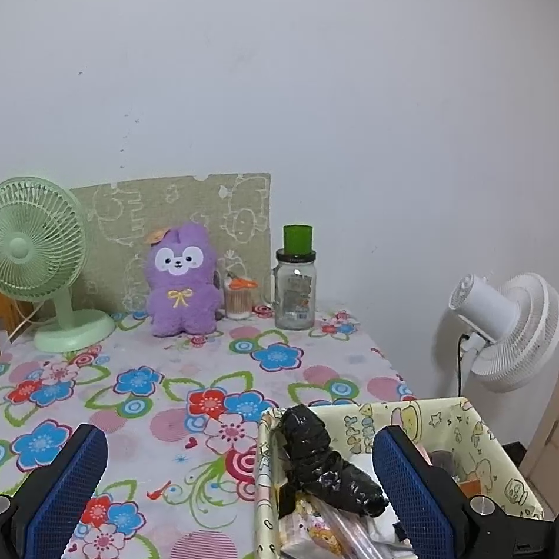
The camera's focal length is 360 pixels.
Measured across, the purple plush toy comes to 12.4 centimeters.
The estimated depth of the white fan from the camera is 61.7 centimeters.
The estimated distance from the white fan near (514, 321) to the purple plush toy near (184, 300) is 69.3 centimeters.
